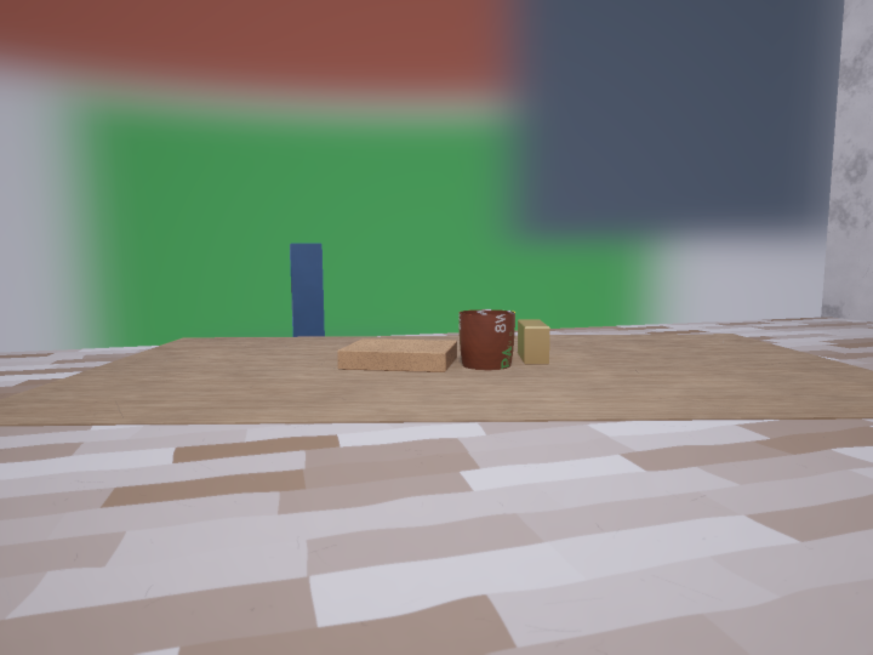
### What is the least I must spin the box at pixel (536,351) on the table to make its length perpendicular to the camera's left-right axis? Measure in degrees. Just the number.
2

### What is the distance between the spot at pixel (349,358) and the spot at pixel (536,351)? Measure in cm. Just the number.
16.9

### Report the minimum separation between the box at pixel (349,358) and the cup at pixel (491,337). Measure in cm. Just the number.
0.8

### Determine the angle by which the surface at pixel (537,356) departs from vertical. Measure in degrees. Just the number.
0

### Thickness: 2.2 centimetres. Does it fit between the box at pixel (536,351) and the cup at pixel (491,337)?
no

